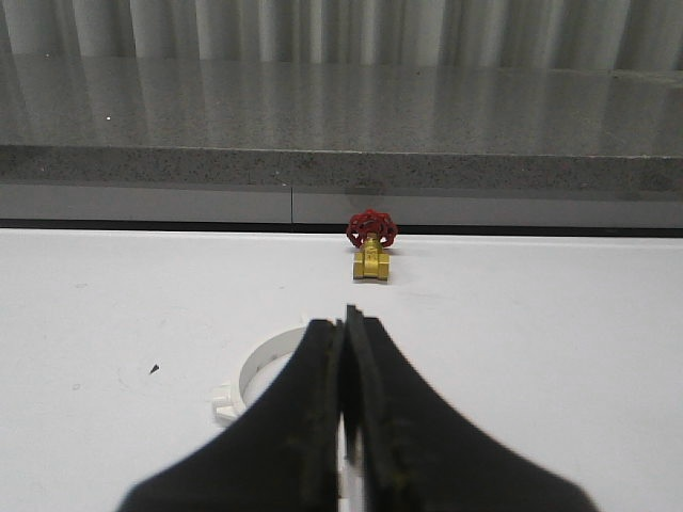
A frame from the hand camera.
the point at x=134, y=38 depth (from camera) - 43 inches
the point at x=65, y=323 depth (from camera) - 17 inches
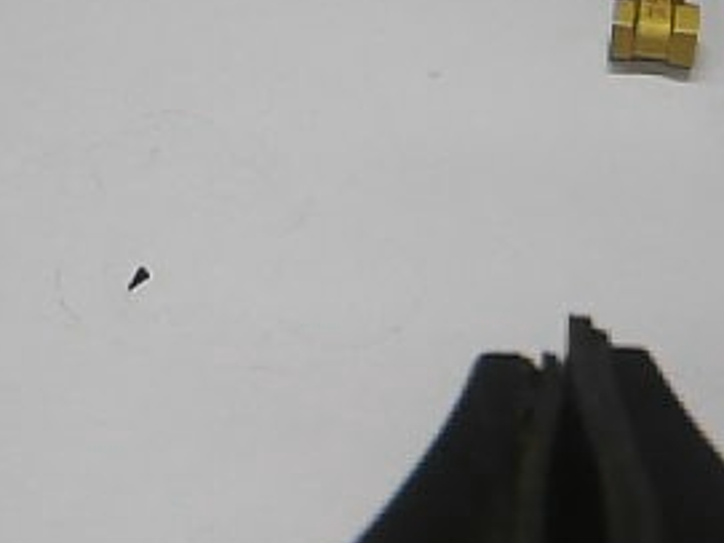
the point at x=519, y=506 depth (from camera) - 4 inches
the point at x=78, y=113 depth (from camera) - 20 inches
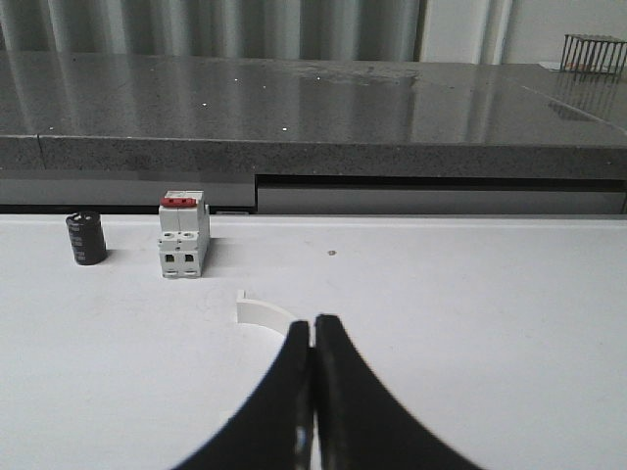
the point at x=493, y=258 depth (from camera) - 20 inches
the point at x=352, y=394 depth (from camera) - 3 inches
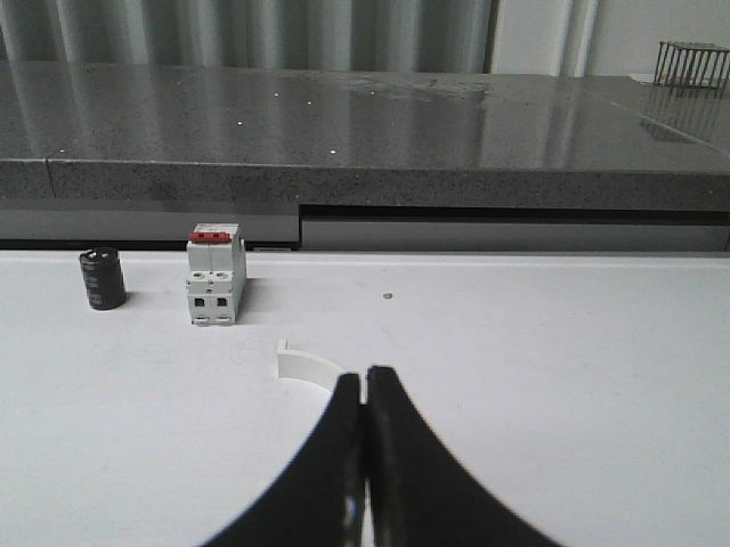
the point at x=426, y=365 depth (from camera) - 17 inches
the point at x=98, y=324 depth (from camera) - 18 inches
